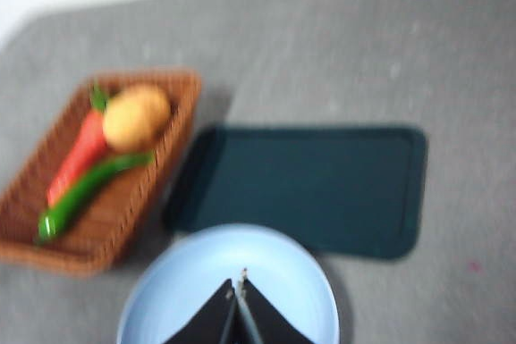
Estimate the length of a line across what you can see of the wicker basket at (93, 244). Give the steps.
Physical size ≈ 28.2 cm
Edges: (32, 266), (169, 71)
Apparent size = √((169 - 32)² + (266 - 71)²) = 238 px
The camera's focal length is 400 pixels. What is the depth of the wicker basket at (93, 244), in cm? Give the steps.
Depth = focal length · physical size / apparent size = 400 · 28.2 / 238 = 47.4 cm
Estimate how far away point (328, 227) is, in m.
0.395
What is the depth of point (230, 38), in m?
0.628
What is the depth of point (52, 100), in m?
0.681
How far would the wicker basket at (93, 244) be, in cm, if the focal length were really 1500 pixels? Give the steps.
Depth = focal length · physical size / apparent size = 1500 · 28.2 / 238 = 177.7 cm
